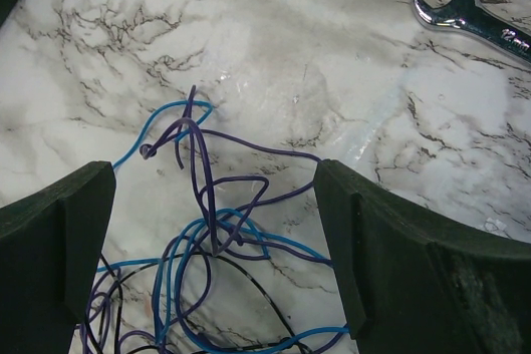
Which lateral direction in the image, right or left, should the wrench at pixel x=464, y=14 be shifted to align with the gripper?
Left
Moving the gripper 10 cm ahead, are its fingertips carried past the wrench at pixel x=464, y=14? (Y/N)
Y
